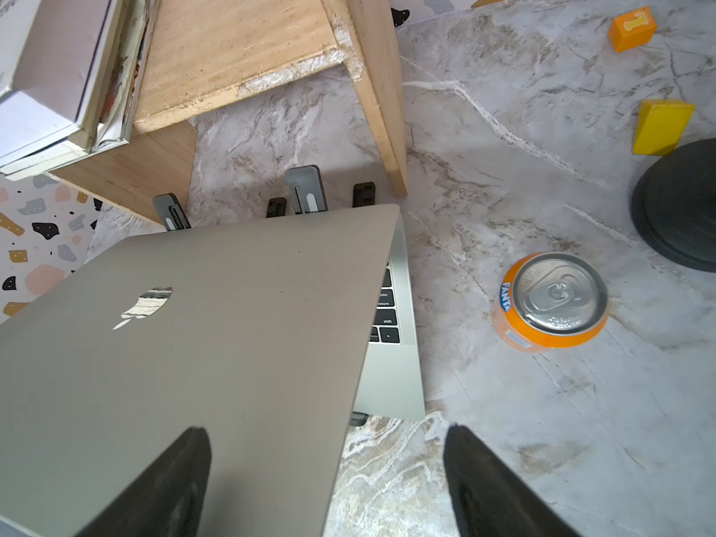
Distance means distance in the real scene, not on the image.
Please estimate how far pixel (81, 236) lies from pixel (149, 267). 0.576 m or so.
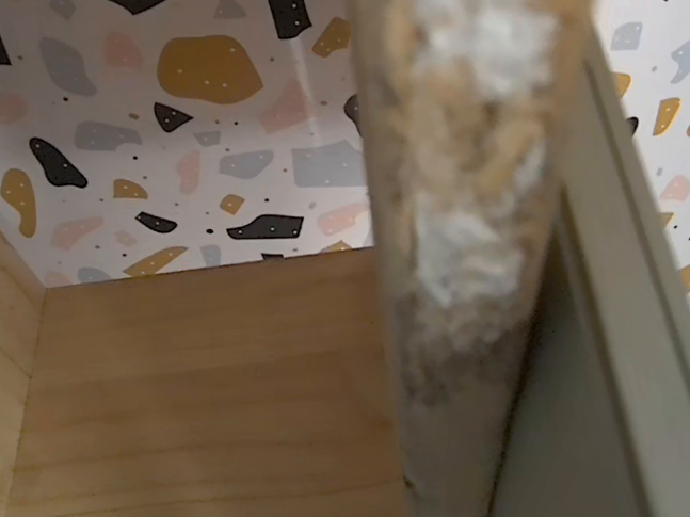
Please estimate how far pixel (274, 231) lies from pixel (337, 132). 0.103 m or so.
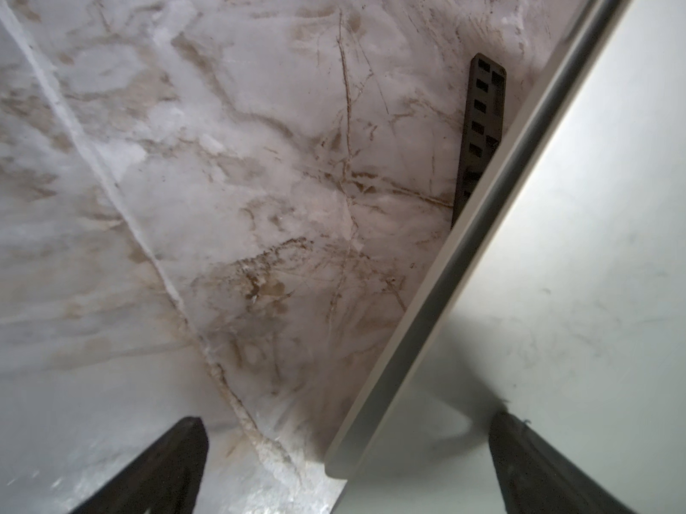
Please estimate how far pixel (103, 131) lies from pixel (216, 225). 0.060 m or so.
